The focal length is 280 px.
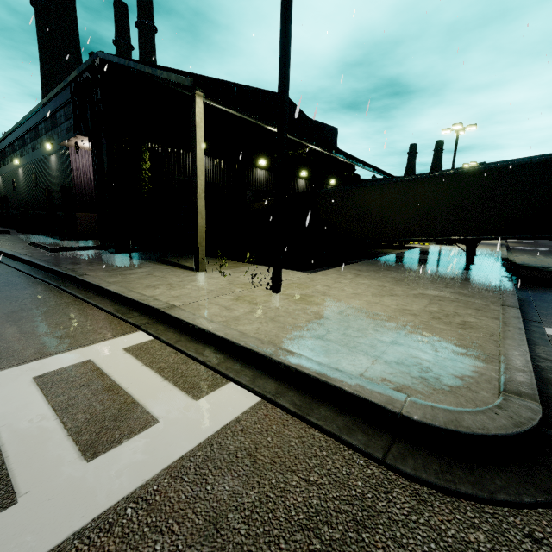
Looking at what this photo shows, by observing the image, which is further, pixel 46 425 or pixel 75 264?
pixel 75 264

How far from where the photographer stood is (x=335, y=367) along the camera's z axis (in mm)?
3361

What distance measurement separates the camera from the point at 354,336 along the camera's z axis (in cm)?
430

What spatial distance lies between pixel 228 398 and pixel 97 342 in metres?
2.63

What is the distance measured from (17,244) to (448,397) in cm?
1958

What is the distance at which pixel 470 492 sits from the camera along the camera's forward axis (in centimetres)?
206

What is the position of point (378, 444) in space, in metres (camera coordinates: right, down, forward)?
(0.91, 1.51, 2.46)

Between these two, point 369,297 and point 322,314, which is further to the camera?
point 369,297

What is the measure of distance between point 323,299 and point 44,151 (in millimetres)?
20742

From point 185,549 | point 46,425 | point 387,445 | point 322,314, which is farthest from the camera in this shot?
point 322,314

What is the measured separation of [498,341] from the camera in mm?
4289

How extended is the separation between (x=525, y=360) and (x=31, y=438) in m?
5.64

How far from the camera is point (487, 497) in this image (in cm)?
203

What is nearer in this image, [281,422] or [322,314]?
[281,422]

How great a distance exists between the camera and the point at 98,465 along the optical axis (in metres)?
2.25

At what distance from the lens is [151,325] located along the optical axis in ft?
16.3

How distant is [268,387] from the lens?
3.25 metres

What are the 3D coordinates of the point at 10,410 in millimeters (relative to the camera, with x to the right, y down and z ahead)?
(-2712, 1380, 2822)

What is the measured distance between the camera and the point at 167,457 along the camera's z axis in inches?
92.2

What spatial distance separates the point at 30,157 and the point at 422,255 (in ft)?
88.4

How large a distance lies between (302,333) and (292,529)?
2.66 m

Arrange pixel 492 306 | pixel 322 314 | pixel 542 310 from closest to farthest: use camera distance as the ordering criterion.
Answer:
pixel 322 314, pixel 492 306, pixel 542 310

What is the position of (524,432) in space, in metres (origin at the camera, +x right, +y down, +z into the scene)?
(2.17, 1.37, 2.41)
